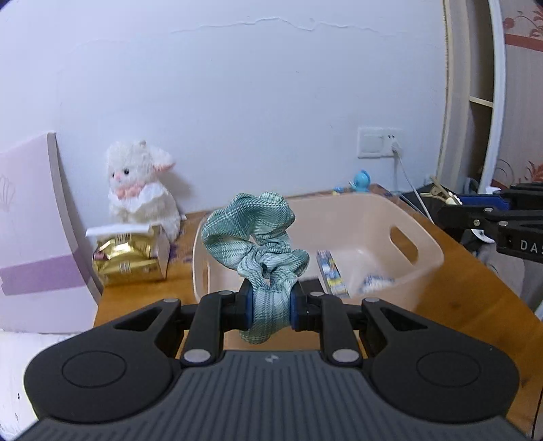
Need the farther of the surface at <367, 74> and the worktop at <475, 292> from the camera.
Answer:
The surface at <367, 74>
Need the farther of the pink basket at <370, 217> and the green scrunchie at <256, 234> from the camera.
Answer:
The pink basket
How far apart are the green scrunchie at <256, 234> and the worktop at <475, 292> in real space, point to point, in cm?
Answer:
43 centimeters
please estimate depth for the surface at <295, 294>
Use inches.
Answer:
5 inches
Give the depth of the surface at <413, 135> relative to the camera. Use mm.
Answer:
702 millimeters
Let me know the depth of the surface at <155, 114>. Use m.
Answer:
0.48 meters
